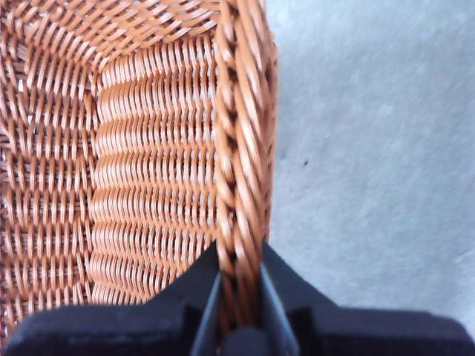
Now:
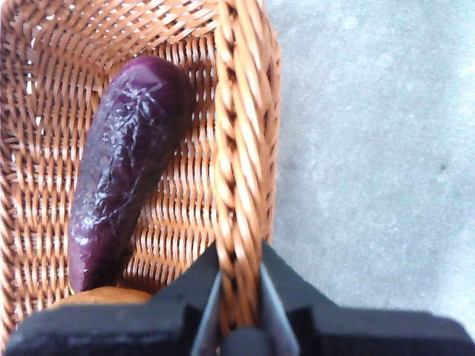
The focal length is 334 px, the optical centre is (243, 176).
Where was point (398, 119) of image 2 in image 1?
hidden
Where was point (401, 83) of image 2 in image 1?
hidden
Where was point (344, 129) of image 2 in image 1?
hidden
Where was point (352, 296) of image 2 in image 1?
hidden
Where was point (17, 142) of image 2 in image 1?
[8, 141]
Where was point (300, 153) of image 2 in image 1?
hidden
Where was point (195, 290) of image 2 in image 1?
on the gripper
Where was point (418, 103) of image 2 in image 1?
hidden
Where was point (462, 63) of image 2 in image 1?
[295, 95]
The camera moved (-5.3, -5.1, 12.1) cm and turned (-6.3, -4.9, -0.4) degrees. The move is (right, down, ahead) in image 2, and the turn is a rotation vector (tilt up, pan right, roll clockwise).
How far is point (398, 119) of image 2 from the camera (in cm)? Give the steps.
Same point in image 1: hidden, so can't triangulate
Depth ≈ 22.0 cm
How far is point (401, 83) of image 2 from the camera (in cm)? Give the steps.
Same point in image 1: hidden, so can't triangulate
Depth ≈ 22.2 cm
